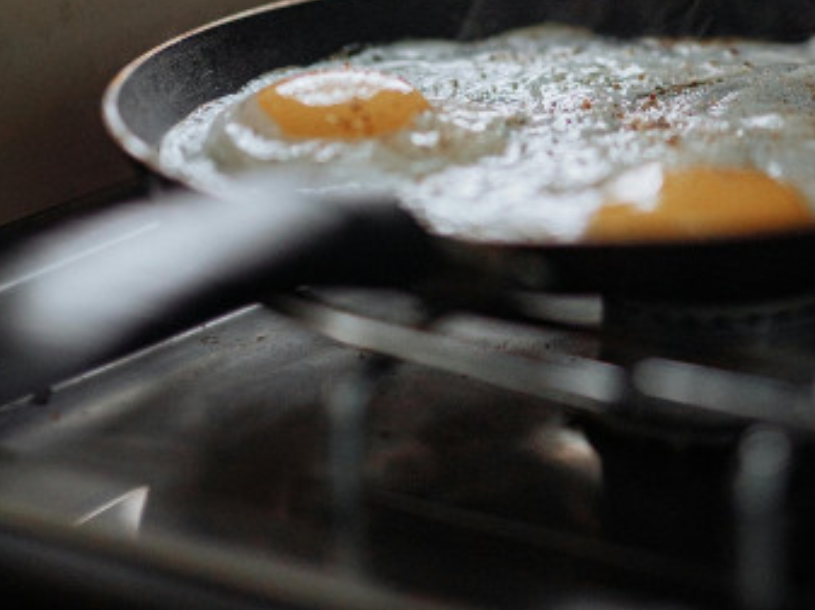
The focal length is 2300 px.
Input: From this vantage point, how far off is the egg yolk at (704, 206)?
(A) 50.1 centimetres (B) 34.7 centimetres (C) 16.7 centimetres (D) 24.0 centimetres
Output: (A)
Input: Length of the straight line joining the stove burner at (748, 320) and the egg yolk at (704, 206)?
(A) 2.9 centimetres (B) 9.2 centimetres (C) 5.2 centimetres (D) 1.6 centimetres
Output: (A)
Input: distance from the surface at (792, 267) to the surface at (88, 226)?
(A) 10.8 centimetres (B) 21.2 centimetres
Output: (B)
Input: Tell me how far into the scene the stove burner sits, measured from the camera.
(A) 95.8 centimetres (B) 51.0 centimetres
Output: (B)
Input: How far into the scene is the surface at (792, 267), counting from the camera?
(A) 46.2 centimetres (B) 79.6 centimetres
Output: (A)
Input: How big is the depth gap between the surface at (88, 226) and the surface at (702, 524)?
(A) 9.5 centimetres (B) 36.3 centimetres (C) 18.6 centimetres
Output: (A)
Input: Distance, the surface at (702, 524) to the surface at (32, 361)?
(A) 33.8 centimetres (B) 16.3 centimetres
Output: (B)
